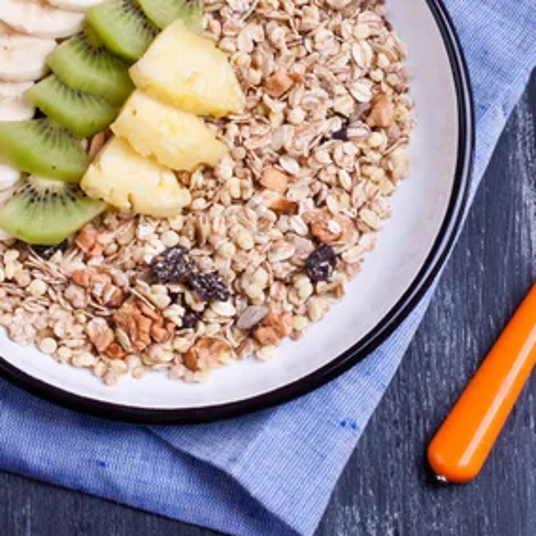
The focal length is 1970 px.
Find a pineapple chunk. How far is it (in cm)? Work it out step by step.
Position in the image: (189, 74)
Endpoints: (146, 51), (244, 102)
Size in pixels = √((244 - 146)² + (102 - 51)²) = 110 px
Real size ≈ 3.9 cm
Depth = focal length × real size / size in pixels = 1970 × 3.9 / 110 = 69.8 cm
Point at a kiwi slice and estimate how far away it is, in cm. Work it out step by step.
Position in the image: (72, 106)
Endpoints: (31, 89), (110, 123)
Size in pixels = √((110 - 31)² + (123 - 89)²) = 86 px
Real size ≈ 3.0 cm
Depth = focal length × real size / size in pixels = 1970 × 3.0 / 86 = 68.7 cm
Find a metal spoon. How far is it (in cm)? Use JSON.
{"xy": [529, 329], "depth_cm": 72.7}
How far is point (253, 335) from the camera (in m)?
0.703
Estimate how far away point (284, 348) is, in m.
0.705
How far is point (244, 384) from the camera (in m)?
0.699
